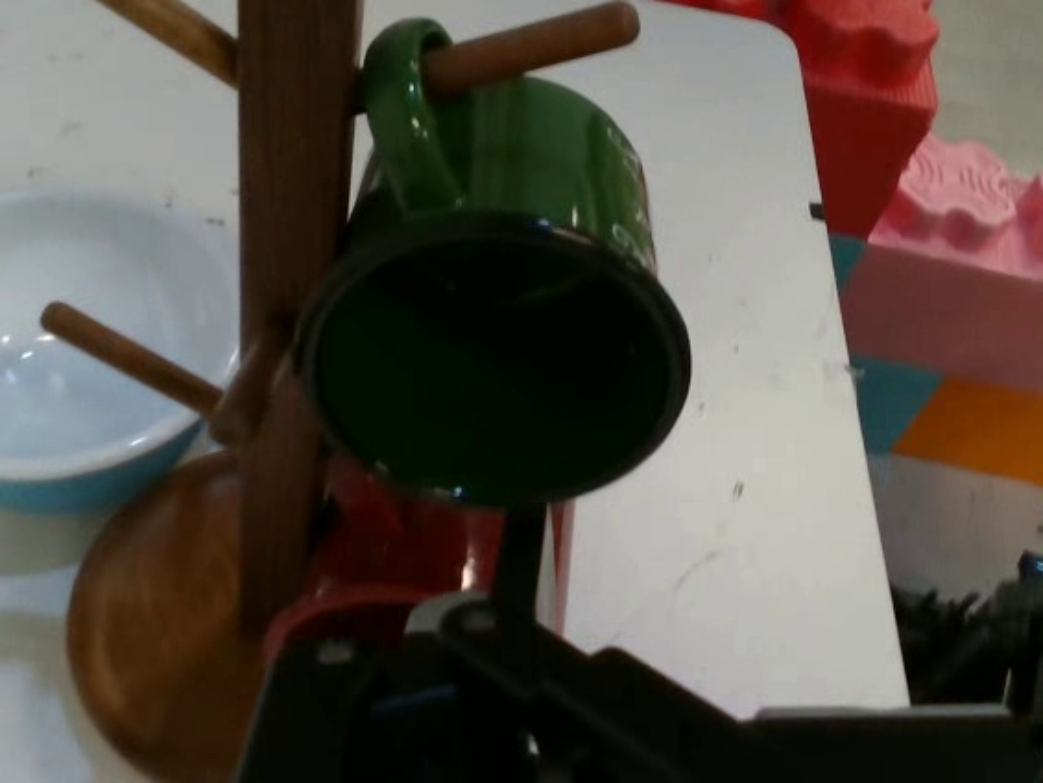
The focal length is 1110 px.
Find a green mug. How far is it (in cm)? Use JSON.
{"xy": [493, 340], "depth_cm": 30.7}
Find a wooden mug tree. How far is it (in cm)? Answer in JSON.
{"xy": [194, 566], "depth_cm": 43.2}
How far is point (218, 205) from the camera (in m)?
0.58
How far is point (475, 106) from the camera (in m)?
0.26
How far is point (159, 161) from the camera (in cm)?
59.4
